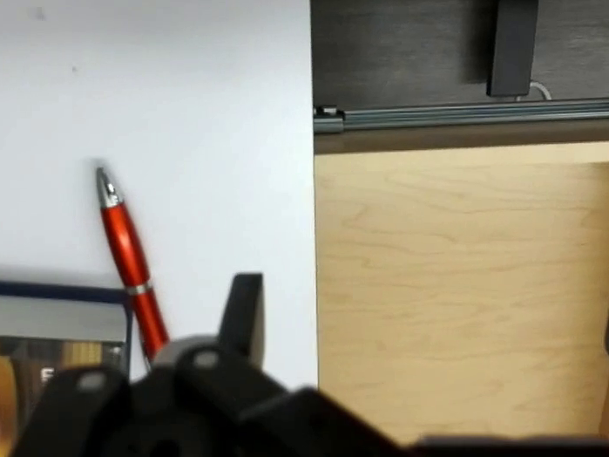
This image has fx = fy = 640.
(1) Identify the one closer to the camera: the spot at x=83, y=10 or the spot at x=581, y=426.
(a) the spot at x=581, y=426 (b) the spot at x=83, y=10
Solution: b
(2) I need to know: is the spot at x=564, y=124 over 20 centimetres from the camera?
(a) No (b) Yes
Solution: b
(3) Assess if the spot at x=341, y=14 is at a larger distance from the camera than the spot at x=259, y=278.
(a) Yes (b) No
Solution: a
